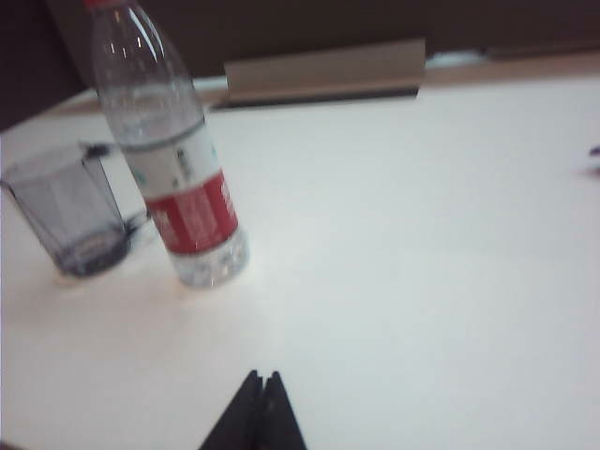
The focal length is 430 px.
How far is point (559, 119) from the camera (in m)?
0.474
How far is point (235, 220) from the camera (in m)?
0.350
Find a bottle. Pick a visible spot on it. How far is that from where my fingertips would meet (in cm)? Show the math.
Where the fingertips would meet: at (265, 389), depth ≈ 9.6 cm
Bottle: at (148, 98), depth ≈ 27.4 cm
Forward = object depth − fingertip depth = 27.4 − 9.6 = 17.8 cm
Right of the fingertips ≈ -9.2 cm
Down from the fingertips ≈ -11.7 cm
Straight-line distance = √(forward² + right² + down²) = √(17.8² + (-9.2)² + (-11.7)²) = 23.2 cm
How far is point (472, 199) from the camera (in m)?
0.383
